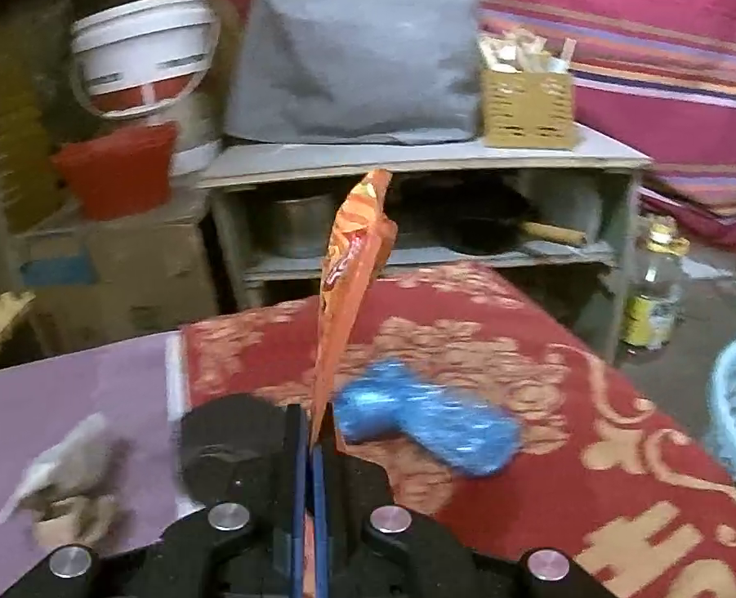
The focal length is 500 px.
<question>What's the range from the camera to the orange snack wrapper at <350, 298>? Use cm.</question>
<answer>11.8 centimeters.</answer>
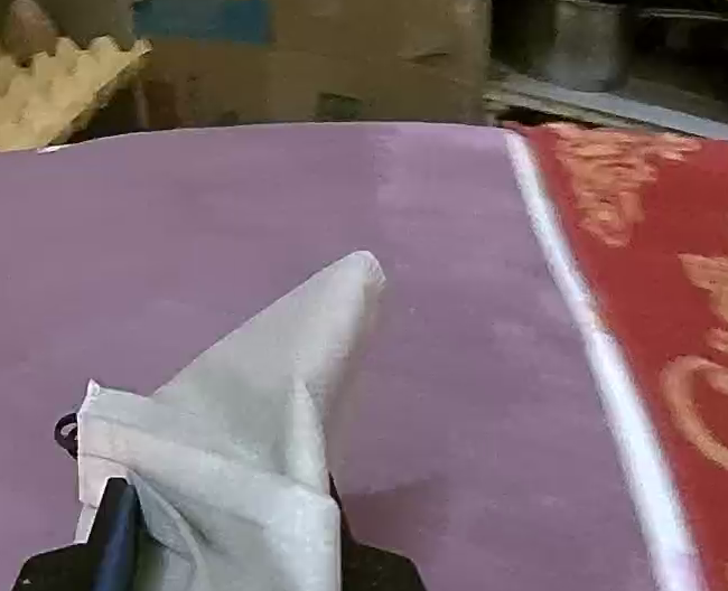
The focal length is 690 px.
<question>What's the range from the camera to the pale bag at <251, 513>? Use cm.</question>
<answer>9.0 centimeters.</answer>
